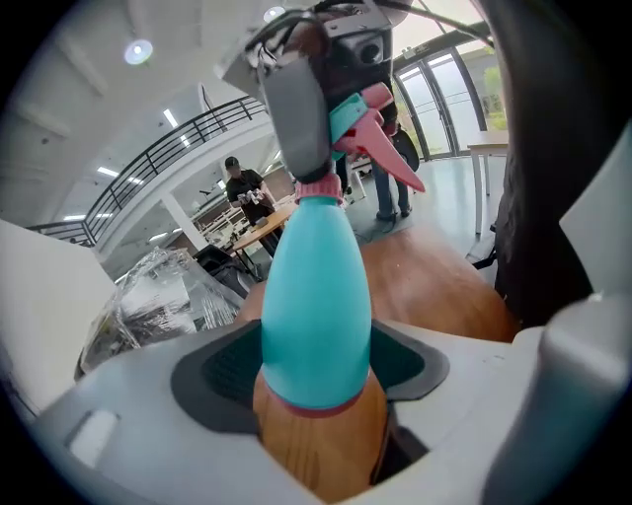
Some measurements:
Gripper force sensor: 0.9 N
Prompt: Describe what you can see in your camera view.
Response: A teal spray bottle with a pink collar and trigger is in front of a gripper over a wooden surface, with people, tables and a railed balcony in a bright indoor space behind it.

Prompt: Which has more distance from the camera: the surface at x=378, y=279 or the surface at x=349, y=209?
Response: The surface at x=349, y=209.

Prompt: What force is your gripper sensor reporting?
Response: 0.9 N

Prompt: Give me the direct distance from the surface at x=276, y=286 to the pink collar at pixel x=319, y=188. (in cm) Roughly is fine.
Response: 6 cm.

Prompt: Along the viewing direction, how far away is the pink collar at pixel x=319, y=188 in cm? Roughly is fine.
Response: 8 cm.

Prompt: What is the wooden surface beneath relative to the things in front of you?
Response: Under the spray bottle

Prompt: I need to know: is the surface at x=424, y=177 over 500 cm from the camera?
Response: No.

